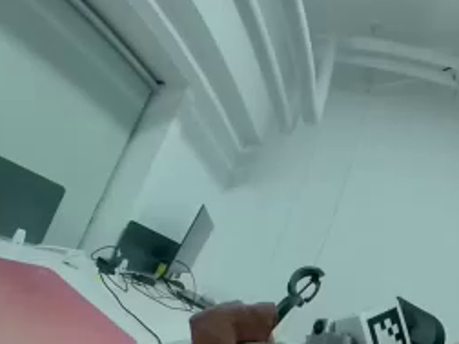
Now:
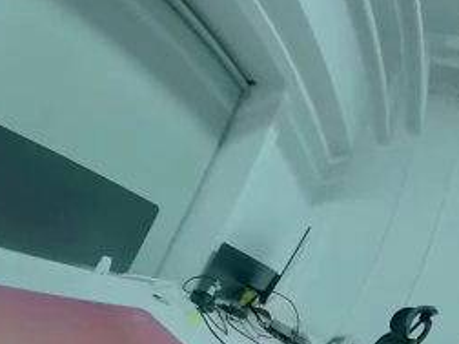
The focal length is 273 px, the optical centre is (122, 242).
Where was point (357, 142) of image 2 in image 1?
[266, 134]
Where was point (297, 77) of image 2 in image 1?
[201, 77]
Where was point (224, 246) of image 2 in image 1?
[132, 223]
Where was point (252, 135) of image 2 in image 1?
[157, 127]
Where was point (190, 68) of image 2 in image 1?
[101, 71]
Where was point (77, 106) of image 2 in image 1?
out of view
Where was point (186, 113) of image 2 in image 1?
[97, 110]
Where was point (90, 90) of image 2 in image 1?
[9, 92]
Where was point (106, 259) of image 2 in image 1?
[21, 231]
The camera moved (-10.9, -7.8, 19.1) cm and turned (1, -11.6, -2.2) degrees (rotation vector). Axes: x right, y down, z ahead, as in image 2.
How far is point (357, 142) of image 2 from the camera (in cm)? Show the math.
Match in image 1: (266, 134)
Lens distortion: too large to triangulate
Depth by eye ≈ 162.9 cm
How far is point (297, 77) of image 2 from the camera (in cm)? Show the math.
Match in image 1: (201, 77)
Lens distortion: too large to triangulate
Depth by eye ≈ 113.6 cm
